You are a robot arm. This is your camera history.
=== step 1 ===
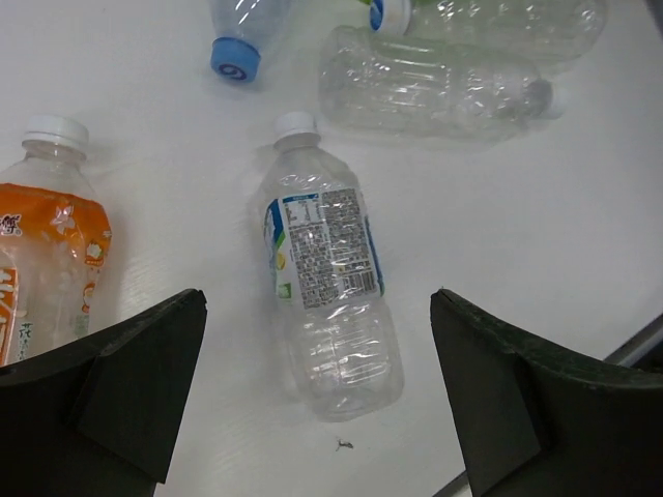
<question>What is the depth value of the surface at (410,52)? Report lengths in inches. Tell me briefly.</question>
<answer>11.5 inches or so.</answer>
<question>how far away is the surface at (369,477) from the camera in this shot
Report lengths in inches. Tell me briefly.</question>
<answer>Looks like 11.5 inches.</answer>
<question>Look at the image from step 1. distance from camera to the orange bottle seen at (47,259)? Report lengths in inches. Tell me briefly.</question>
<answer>I'd estimate 7.9 inches.</answer>
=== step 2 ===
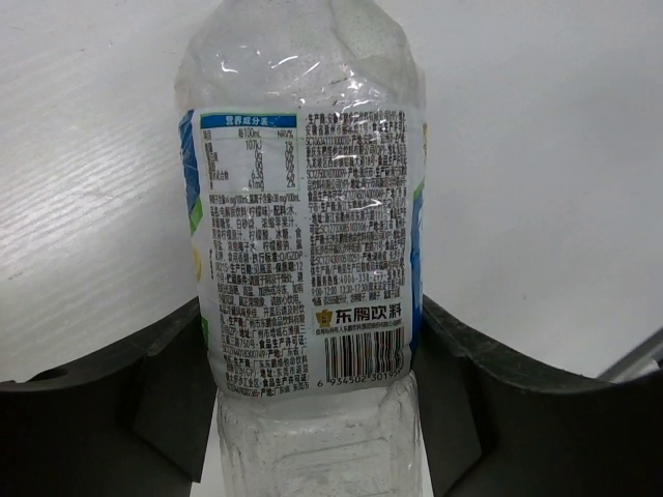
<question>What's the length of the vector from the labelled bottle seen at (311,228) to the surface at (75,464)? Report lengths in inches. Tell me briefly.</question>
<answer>approx 2.3 inches</answer>
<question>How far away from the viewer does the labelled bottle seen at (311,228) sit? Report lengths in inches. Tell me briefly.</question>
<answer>Somewhere near 3.6 inches.</answer>
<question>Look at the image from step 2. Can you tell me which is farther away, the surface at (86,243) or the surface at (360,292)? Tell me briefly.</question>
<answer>The surface at (86,243) lies farther out.</answer>
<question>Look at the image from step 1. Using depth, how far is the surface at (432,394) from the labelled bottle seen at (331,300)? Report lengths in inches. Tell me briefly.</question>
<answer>5.5 inches or so.</answer>
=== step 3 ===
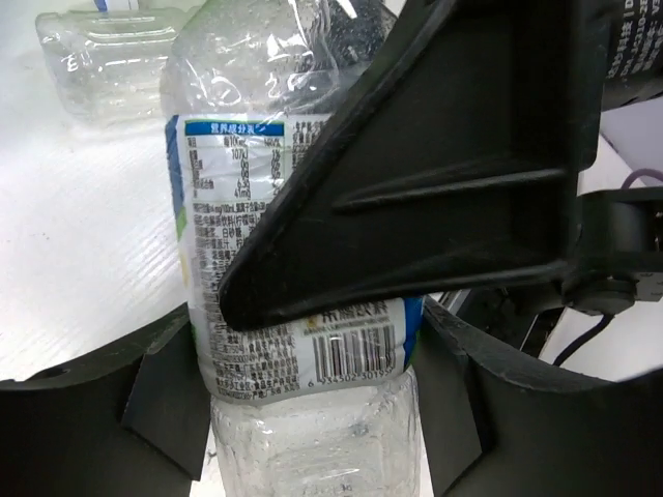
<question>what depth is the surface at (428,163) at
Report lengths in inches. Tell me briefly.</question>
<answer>That's 3.5 inches.</answer>
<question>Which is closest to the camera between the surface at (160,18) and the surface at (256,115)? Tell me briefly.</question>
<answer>It looks like the surface at (256,115) is nearer.</answer>
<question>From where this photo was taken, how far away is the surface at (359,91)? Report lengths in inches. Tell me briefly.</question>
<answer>Estimated at 3.2 inches.</answer>
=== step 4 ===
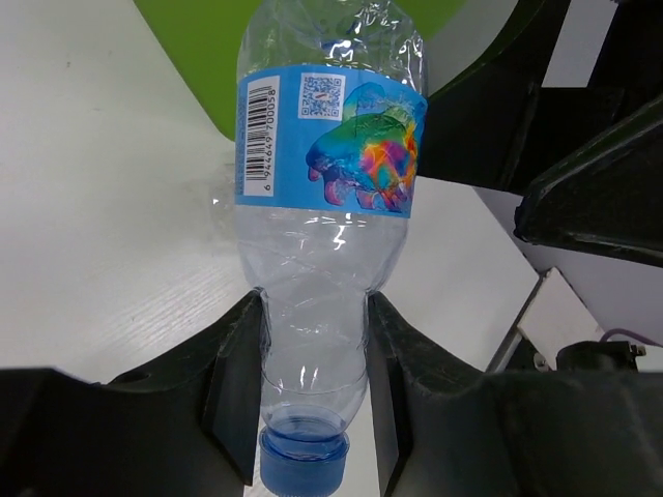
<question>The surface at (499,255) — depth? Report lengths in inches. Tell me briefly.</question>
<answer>The surface at (499,255) sits about 24.4 inches away.</answer>
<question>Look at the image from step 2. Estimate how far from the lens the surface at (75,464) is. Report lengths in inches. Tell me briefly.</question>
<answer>Its depth is about 2.4 inches.</answer>
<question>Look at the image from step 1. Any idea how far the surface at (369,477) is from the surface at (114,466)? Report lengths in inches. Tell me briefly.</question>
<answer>Somewhere around 9.6 inches.</answer>
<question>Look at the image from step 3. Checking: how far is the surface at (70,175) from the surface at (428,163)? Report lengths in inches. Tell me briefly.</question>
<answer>10.7 inches</answer>
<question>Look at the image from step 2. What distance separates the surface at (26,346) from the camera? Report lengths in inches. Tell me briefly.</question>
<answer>I'd say 6.0 inches.</answer>
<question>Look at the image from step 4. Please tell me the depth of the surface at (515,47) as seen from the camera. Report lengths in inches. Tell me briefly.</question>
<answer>It's about 6.6 inches away.</answer>
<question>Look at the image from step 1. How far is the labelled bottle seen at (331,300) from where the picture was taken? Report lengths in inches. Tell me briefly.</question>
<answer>I'd say 9.2 inches.</answer>
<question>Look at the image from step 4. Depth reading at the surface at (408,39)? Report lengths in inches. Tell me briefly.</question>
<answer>I'd estimate 4.5 inches.</answer>
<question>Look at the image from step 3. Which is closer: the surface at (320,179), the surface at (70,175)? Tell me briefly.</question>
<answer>Should be the surface at (320,179).</answer>
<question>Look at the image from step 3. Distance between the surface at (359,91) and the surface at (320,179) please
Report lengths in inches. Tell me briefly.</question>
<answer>About 0.8 inches.</answer>
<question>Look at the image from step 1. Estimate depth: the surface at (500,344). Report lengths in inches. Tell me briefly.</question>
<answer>3.7 inches or so.</answer>
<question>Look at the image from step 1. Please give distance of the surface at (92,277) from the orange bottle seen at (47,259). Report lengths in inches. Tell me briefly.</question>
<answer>Around 1.0 inches.</answer>
